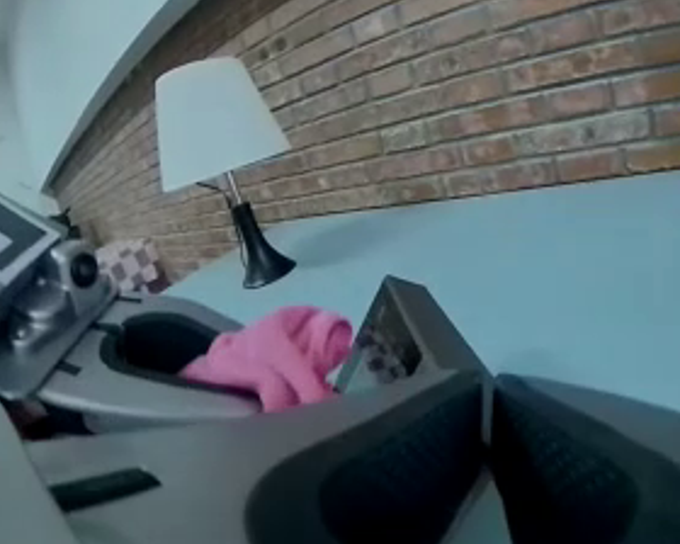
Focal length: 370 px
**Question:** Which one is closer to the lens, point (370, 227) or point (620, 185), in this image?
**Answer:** Point (620, 185)

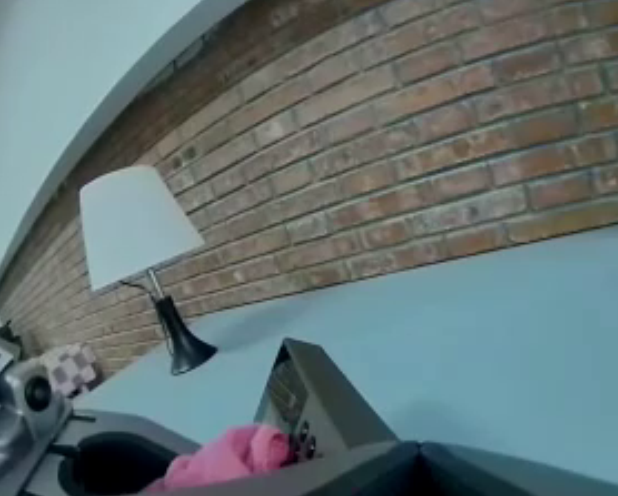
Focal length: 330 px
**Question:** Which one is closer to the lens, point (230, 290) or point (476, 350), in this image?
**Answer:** Point (476, 350)

